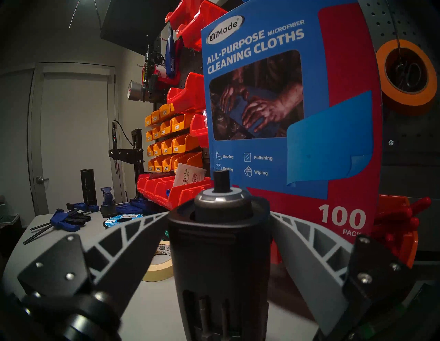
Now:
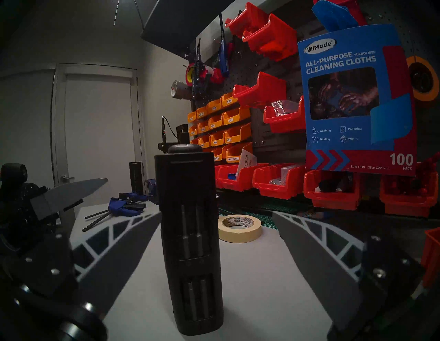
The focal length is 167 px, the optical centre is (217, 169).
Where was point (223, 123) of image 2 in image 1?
[171, 130]
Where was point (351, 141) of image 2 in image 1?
[258, 175]
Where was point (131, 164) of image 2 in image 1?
[82, 171]
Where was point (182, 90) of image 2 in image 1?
[138, 91]
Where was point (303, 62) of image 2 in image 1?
[205, 57]
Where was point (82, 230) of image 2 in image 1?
[24, 243]
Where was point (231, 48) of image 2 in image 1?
[178, 44]
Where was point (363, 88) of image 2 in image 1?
[277, 90]
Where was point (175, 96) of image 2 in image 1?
[130, 98]
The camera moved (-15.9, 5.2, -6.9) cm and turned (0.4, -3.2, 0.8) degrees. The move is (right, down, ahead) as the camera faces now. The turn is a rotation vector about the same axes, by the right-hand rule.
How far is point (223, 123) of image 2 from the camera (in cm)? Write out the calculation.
Match in image 1: (171, 130)
Lens distortion: small
Corrected for the turn = (171, 130) rotated by (-0.4, 3.2, -0.8) degrees = (180, 132)
Shift in x = 180 − 223 = -43 px
Pixels from centre = 180 − 217 = -37 px
Depth = (focal length × move right − pixels from centre × move ahead) / shift = (167 × (-15.9) − (-37) × (-6.9)) / (-43) = (-2655.3 − 255.3) / (-43) = -2910.6 / (-43) = 67.7 cm
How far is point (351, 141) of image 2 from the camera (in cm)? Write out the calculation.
Match in image 1: (258, 175)
Lens distortion: too large to triangulate
Depth by eye ≈ 23.8 cm
